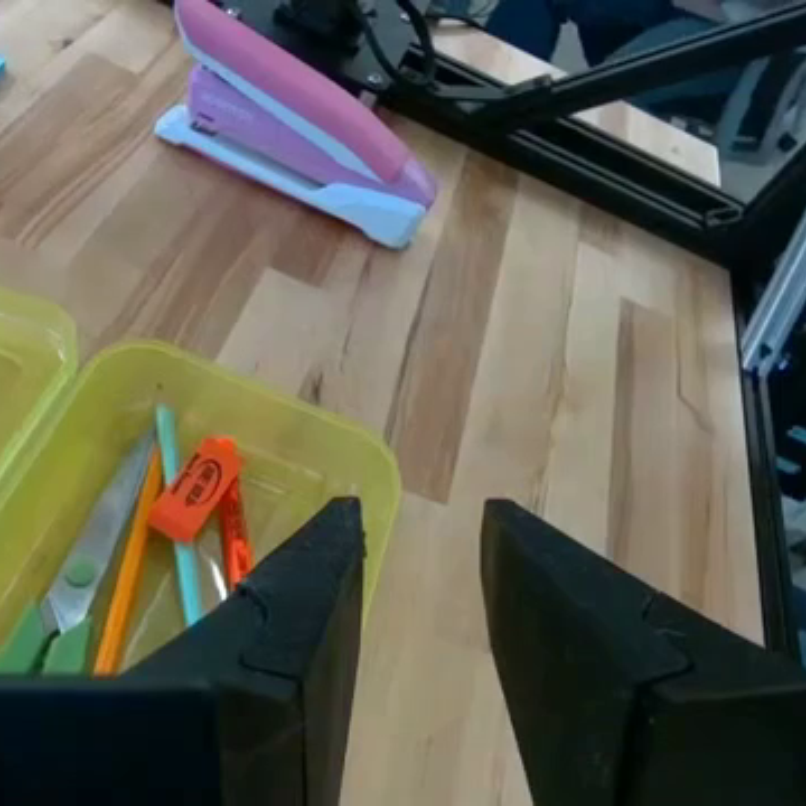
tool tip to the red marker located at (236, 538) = 20.6 cm
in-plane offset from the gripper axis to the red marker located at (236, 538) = Left: 6.6 cm, down: 9.8 cm
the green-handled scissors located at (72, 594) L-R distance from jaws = Left: 12.2 cm
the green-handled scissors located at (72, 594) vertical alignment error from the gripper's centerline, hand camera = Down: 10.3 cm
